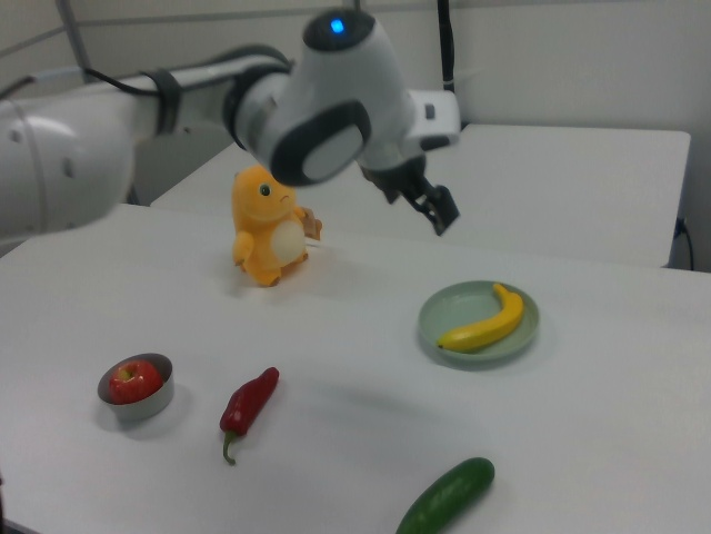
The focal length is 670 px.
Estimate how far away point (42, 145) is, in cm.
50.2
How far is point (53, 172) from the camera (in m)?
0.505
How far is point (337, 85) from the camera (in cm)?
63.7
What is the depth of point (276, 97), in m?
0.653
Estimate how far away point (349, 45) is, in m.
0.619
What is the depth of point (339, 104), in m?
0.647
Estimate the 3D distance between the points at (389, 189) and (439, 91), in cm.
12.9
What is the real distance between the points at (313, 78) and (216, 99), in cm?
12.4
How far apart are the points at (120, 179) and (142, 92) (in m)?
0.125
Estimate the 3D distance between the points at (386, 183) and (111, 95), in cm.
33.1
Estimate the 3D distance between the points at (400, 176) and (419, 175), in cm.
3.0
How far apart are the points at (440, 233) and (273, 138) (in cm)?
32.3
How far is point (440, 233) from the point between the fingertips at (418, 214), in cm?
5.0
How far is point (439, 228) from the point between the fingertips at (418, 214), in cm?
5.3
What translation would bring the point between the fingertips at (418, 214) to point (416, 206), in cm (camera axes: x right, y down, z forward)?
-1.0, -0.3, -8.1
